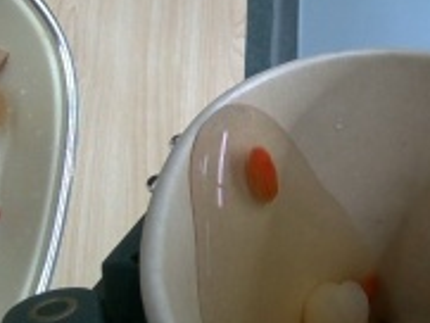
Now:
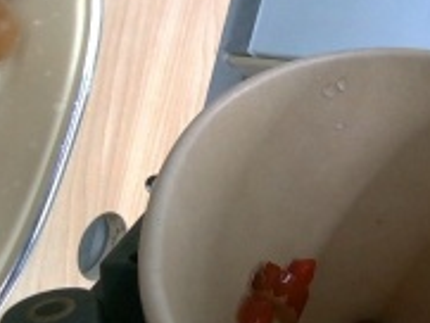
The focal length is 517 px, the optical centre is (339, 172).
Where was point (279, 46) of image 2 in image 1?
hidden
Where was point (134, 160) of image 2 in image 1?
hidden
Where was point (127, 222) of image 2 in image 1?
hidden
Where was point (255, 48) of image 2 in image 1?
hidden
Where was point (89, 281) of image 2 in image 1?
out of view
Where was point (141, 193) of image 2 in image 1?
hidden
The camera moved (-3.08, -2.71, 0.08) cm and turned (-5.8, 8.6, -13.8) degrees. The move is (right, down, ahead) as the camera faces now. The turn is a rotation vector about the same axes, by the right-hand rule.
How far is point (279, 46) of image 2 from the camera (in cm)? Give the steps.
Same point in image 1: hidden, so can't triangulate
Depth ≈ 162.3 cm
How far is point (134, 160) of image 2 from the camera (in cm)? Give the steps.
Same point in image 1: hidden, so can't triangulate
Depth ≈ 38.2 cm
